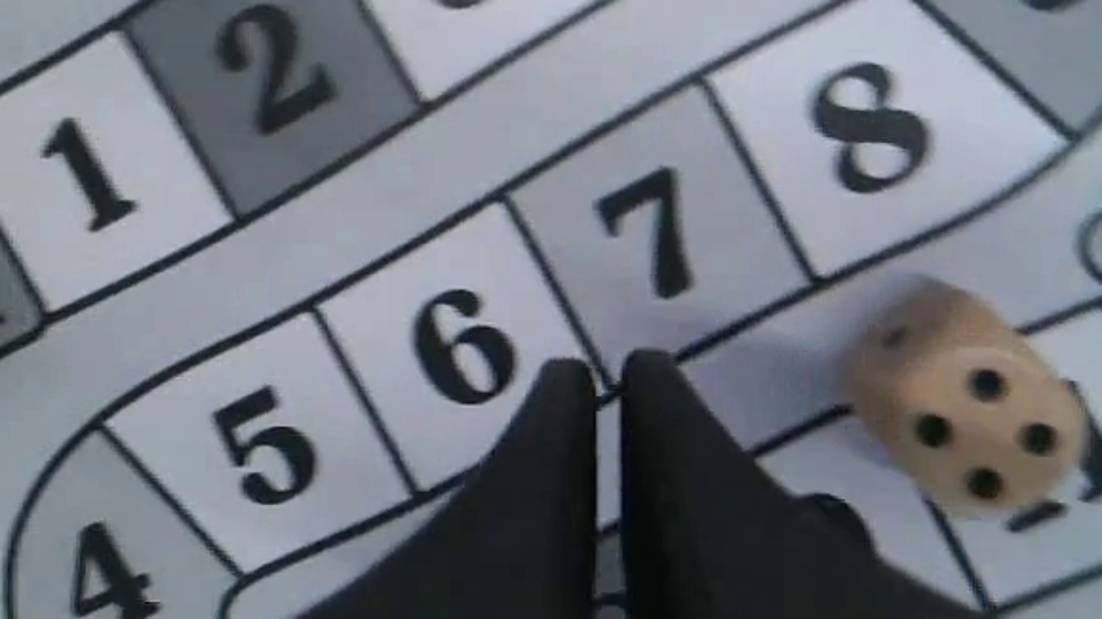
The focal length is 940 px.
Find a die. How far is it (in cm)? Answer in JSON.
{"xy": [948, 387], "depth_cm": 15.2}
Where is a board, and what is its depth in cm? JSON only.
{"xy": [438, 92], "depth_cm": 18.7}
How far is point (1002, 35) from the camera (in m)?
0.174
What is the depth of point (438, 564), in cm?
7.0
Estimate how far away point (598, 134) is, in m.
0.184
